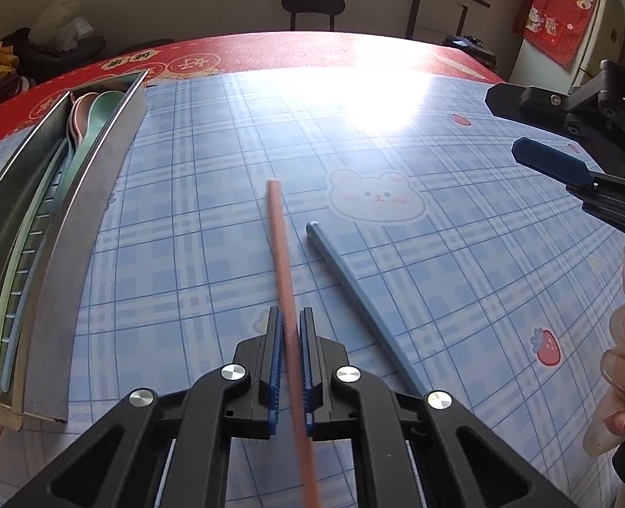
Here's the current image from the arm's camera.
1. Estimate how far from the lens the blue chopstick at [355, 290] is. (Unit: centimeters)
~14.2 cm.
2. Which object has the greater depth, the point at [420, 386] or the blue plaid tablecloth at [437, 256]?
The blue plaid tablecloth at [437, 256].
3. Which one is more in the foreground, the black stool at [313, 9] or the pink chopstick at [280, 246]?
The pink chopstick.
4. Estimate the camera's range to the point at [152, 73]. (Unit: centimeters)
~28.8 cm.
